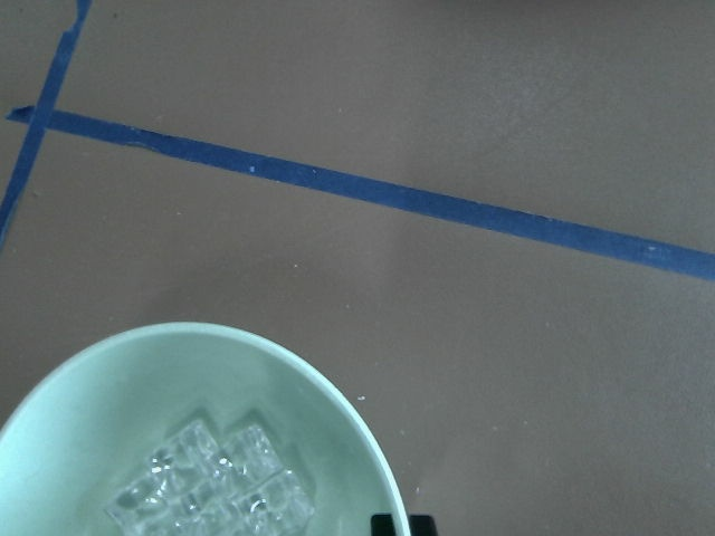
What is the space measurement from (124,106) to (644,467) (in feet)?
0.877

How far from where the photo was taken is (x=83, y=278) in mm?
234

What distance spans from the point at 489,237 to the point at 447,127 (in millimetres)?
50

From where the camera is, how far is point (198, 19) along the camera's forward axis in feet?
0.808

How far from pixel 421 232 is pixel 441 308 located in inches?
1.27

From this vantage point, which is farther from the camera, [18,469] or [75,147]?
[75,147]

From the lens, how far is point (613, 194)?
20.3 centimetres

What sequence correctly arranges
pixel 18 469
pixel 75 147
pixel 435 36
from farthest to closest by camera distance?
pixel 75 147 → pixel 435 36 → pixel 18 469

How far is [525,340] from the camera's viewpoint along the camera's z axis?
20.0 centimetres

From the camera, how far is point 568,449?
0.192 meters

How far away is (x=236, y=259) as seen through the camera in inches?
8.80

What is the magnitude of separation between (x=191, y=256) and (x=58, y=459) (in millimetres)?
93

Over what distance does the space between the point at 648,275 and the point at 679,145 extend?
0.053m

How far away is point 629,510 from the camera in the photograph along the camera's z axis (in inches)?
7.29

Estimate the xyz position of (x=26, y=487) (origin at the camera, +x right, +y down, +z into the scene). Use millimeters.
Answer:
(-107, 71, 164)

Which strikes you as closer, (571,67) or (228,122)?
(571,67)

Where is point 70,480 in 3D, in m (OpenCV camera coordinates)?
(-0.097, 0.073, 0.174)

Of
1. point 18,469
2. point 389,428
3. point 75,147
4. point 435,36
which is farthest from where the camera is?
point 75,147

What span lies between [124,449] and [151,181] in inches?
4.61

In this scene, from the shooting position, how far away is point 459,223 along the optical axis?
0.692 feet

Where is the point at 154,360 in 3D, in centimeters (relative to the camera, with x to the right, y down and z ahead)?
(-7.0, 3.2, 17.7)

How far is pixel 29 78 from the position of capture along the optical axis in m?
0.257
